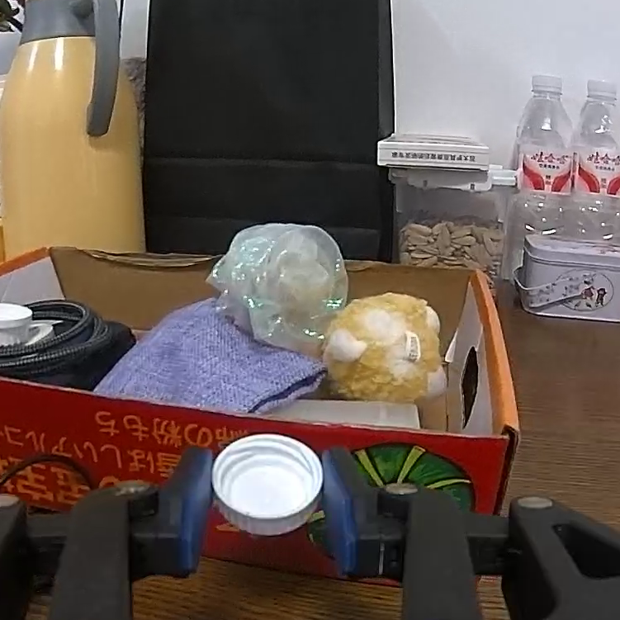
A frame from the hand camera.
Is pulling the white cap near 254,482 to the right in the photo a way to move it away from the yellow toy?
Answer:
no
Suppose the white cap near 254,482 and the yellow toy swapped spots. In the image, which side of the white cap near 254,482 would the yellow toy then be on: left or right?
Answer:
left
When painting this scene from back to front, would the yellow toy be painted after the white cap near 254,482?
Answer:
no
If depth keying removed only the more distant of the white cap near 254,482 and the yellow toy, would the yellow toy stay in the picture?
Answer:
no
